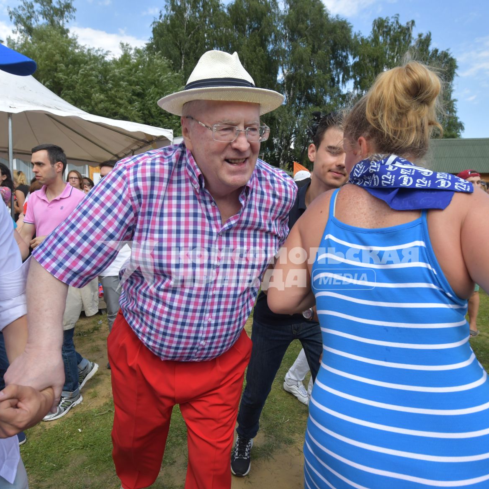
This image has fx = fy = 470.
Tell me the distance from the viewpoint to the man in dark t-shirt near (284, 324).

~1.96 meters

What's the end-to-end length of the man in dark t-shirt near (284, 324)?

~1.59 meters

